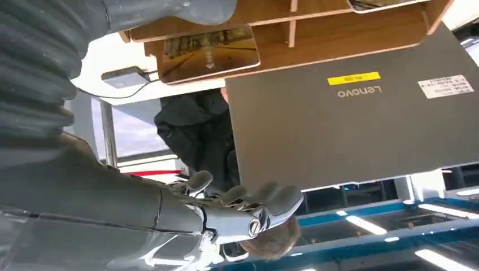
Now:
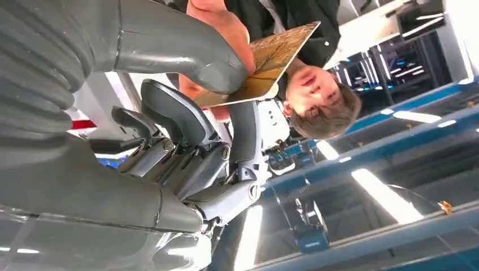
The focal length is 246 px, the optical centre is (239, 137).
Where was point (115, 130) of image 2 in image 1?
hidden
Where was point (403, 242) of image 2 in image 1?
out of view
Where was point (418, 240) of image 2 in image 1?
out of view
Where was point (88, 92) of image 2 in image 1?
hidden
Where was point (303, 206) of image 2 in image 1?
out of view
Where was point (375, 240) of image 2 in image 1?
out of view
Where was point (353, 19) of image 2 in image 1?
hidden
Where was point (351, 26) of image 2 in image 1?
hidden
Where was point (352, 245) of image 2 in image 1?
out of view
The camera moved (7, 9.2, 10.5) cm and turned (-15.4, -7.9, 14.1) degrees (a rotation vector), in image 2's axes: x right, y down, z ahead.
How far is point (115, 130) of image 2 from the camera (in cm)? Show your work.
Match in image 1: hidden, so can't triangulate
Depth by eye ≈ 127.1 cm
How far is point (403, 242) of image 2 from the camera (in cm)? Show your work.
Match in image 1: out of view, so can't triangulate
Depth by eye ≈ 207.5 cm
